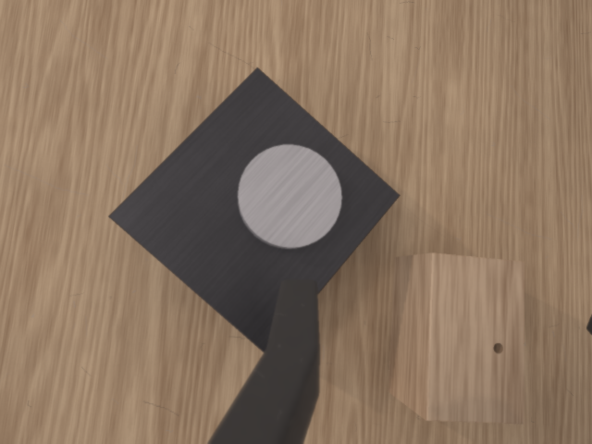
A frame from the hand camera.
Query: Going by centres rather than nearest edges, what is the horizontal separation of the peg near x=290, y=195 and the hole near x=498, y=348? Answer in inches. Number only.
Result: 4.0
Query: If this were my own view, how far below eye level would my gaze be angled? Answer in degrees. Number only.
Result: 79
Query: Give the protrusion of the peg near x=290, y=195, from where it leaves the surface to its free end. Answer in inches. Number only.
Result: 0.3
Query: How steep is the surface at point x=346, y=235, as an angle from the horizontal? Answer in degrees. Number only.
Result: 0
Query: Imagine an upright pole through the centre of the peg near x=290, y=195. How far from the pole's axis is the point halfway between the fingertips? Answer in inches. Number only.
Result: 2.2
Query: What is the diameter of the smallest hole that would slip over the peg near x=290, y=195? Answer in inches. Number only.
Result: 1.6
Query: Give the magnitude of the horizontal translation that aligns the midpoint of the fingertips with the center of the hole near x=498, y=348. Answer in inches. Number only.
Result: 1.8
